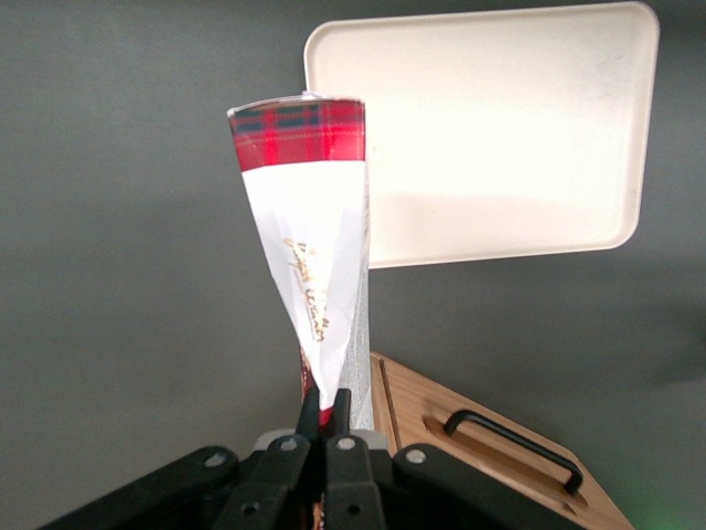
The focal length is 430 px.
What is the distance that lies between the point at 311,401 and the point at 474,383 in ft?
1.529

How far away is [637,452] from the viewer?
0.608m

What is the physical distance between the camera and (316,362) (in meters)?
0.146

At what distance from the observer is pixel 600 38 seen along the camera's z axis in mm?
461

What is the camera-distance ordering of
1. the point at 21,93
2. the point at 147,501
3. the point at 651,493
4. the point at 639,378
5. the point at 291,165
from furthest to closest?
the point at 651,493 > the point at 639,378 > the point at 21,93 > the point at 291,165 > the point at 147,501

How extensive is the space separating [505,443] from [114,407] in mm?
489

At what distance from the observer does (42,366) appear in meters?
0.531

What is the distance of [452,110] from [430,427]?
34.0 centimetres

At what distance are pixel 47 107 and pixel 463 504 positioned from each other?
55.2cm

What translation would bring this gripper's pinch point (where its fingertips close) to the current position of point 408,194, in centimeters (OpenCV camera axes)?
(7.3, -14.0, 33.2)

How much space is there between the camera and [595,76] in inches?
18.57

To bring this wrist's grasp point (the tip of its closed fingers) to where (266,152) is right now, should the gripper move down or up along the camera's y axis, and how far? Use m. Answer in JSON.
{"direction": "up", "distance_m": 0.093}

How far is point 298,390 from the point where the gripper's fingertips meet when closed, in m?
0.412

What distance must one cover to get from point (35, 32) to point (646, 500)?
38.37 inches

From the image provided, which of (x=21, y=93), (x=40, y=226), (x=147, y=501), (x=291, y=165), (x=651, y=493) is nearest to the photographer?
(x=147, y=501)

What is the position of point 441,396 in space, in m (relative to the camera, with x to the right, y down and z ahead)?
(0.105, 0.155, 0.524)

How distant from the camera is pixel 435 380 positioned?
22.08 inches

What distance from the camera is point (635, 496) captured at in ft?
2.062

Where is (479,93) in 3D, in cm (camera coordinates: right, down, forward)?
(13.6, -19.6, 47.1)

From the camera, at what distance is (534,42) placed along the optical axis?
1.508 feet

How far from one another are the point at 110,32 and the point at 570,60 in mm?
489

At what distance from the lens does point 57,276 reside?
1.647 feet

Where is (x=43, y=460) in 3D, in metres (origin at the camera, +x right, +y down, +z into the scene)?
(-0.416, 0.253, 0.567)

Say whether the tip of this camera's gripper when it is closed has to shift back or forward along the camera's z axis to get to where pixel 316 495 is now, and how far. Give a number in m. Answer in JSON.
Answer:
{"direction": "back", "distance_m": 0.043}

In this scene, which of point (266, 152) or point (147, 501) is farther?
point (266, 152)

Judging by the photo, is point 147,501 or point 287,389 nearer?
point 147,501

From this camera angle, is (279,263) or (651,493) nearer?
(279,263)
